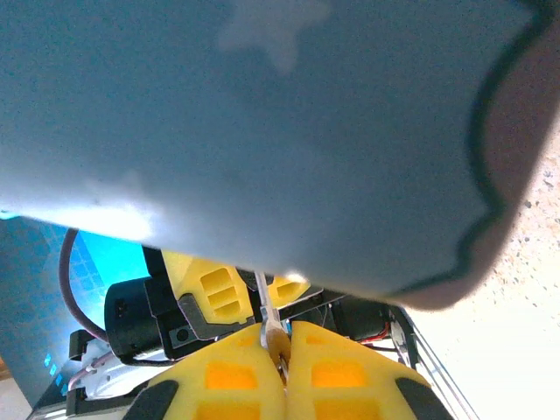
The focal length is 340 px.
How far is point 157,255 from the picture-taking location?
7.06 inches

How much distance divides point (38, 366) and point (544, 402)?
1098 mm

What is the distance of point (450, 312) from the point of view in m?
0.25

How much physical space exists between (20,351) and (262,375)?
1097mm

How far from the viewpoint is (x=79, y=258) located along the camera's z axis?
80.9cm

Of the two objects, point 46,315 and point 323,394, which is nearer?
point 323,394

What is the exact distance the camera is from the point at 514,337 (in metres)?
0.17

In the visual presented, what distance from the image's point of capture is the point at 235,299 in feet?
0.44

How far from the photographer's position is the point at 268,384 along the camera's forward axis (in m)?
0.06

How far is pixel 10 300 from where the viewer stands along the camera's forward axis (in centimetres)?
83.2

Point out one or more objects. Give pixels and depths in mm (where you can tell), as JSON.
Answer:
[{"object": "tin", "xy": [263, 131]}, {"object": "key", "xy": [269, 318], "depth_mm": 88}]

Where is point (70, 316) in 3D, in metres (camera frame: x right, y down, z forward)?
(-0.529, 0.258, 0.851)

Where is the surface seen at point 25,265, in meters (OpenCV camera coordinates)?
(-0.611, 0.124, 0.810)

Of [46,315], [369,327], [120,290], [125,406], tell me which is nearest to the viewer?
[120,290]

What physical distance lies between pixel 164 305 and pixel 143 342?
0.283ft

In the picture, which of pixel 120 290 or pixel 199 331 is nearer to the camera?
pixel 199 331

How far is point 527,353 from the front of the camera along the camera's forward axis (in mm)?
162
